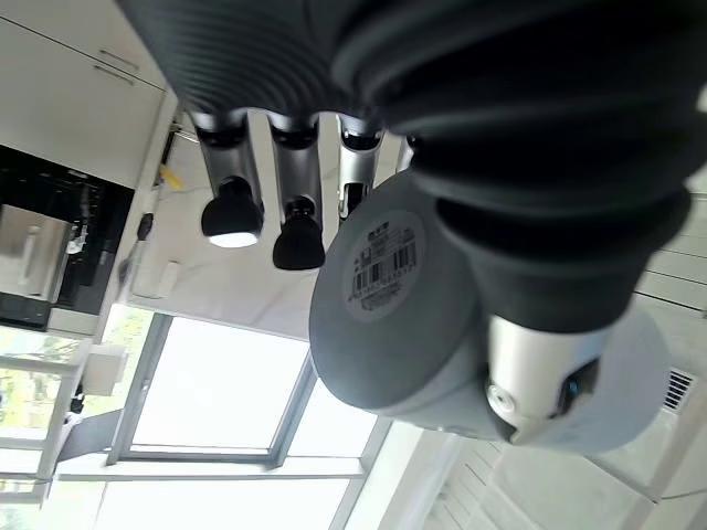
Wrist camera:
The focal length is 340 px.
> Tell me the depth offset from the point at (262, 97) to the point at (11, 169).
~999mm
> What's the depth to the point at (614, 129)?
~49mm
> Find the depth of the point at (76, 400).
~1482mm
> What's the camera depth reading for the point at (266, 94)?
~83mm
